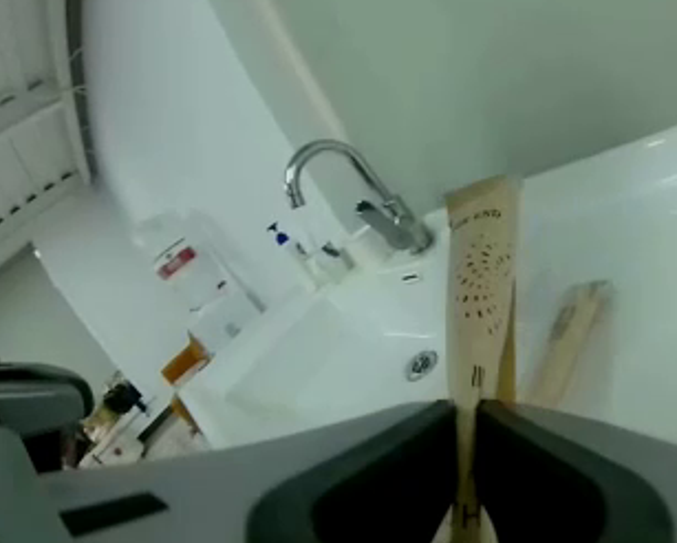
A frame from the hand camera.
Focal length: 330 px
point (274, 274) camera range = 1.36 m
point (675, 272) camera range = 0.17 m
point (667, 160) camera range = 0.24 m
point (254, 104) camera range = 0.80 m
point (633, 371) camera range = 0.15 m
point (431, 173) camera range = 0.74 m
